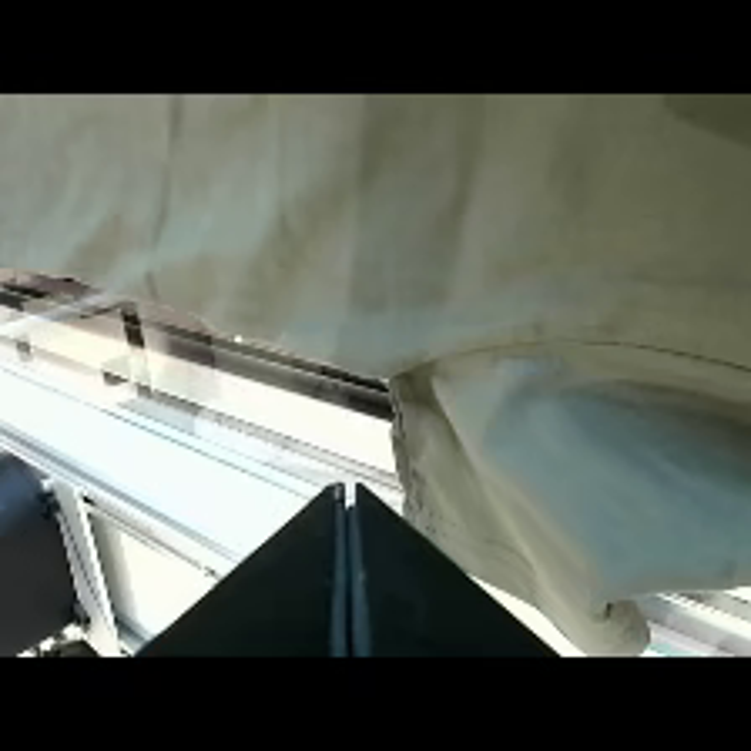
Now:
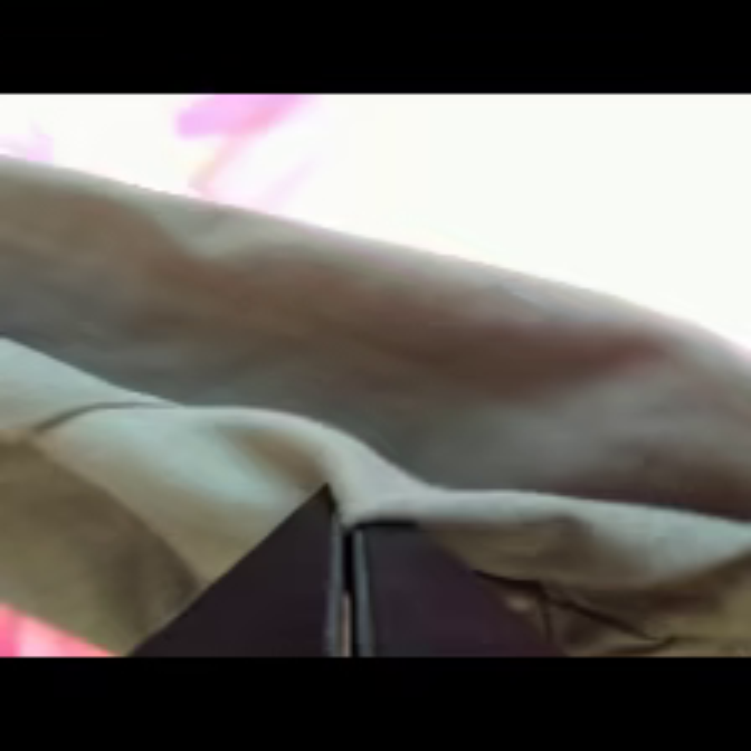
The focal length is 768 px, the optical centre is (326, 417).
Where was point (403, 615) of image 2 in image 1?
on the gripper
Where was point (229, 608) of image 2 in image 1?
on the gripper
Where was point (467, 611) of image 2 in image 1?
on the gripper
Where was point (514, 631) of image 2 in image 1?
on the gripper
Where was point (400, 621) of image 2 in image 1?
on the gripper
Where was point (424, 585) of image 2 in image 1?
on the gripper
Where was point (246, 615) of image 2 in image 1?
on the gripper
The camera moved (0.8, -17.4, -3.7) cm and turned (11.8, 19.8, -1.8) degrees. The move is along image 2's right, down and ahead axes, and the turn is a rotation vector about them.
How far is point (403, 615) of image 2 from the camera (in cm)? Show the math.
In image 1: it moves with the camera, so can't triangulate
Estimated depth ≈ 10.8 cm
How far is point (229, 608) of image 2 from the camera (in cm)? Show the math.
In image 1: it moves with the camera, so can't triangulate
Estimated depth ≈ 10.8 cm
